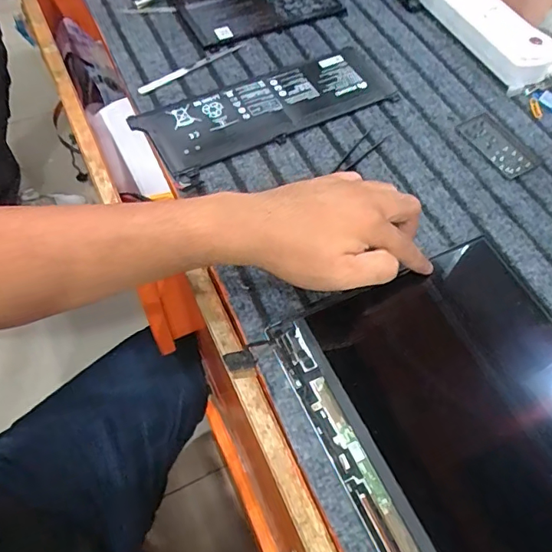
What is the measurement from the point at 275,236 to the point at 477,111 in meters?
0.322

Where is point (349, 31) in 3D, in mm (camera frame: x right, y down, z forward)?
(87, -288, 581)

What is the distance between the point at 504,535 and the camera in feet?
2.700

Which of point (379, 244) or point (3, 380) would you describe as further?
point (3, 380)

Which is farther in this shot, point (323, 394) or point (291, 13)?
point (291, 13)

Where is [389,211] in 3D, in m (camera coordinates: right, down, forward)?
(0.084, -0.047, 0.362)

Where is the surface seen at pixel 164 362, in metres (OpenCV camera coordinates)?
(-0.143, 0.111, 0.632)

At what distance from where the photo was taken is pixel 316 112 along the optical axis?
19.83 inches

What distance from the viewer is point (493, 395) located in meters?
0.844

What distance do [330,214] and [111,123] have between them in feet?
1.276

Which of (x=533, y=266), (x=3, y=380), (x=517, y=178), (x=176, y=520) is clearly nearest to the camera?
(x=533, y=266)

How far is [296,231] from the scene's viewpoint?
0.326 meters

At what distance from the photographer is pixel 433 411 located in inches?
34.68

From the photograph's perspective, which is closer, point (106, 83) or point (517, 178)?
point (517, 178)

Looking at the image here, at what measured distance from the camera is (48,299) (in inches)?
13.53

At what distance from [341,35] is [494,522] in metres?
0.800

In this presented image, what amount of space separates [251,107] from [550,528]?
0.798 metres

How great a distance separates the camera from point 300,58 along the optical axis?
55.1 centimetres

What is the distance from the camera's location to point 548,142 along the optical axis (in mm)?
503

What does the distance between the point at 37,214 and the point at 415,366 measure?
27.58 inches

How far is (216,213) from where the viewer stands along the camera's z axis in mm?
327

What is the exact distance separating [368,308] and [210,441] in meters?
0.774

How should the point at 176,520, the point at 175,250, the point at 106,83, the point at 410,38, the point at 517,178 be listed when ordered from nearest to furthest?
the point at 175,250, the point at 517,178, the point at 410,38, the point at 106,83, the point at 176,520
